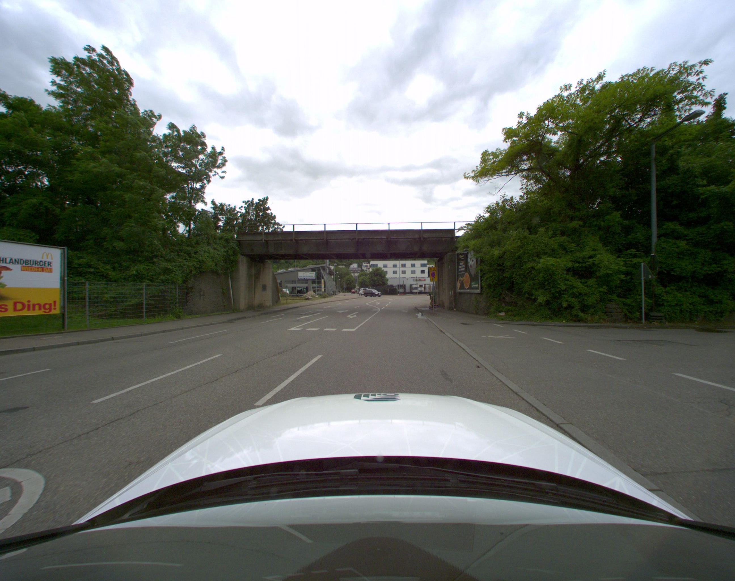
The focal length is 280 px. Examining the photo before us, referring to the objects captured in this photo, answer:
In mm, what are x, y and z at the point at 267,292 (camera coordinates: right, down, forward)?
(-10032, 330, 26329)

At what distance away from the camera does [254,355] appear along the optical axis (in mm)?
6739

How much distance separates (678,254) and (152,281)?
26.7 m

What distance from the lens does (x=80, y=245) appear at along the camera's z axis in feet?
51.5

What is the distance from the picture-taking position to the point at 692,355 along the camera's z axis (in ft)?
19.4

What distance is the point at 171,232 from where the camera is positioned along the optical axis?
17.8 m

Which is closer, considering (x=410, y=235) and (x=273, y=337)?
(x=273, y=337)

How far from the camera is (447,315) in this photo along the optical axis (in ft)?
54.8

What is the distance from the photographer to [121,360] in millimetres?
6561

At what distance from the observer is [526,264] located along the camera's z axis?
13.1 meters

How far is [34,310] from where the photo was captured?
10217 millimetres

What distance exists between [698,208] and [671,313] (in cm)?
555

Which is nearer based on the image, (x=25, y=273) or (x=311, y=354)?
(x=311, y=354)

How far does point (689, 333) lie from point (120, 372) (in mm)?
16197

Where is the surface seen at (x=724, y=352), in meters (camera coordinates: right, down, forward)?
(7.80, 1.40, 6.10)

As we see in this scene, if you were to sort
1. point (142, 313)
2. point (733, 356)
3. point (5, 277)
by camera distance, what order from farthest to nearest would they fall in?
point (142, 313) → point (5, 277) → point (733, 356)

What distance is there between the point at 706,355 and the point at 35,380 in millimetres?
13505

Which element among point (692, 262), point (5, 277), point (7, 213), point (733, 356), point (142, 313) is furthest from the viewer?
point (7, 213)

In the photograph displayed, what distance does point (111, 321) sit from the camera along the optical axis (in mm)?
13804

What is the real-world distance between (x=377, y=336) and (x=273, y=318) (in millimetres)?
10384

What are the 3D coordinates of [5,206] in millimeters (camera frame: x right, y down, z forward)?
(-19682, -4335, 14751)

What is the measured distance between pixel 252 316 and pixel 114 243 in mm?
8631

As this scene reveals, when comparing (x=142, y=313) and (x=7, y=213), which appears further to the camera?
(x=7, y=213)
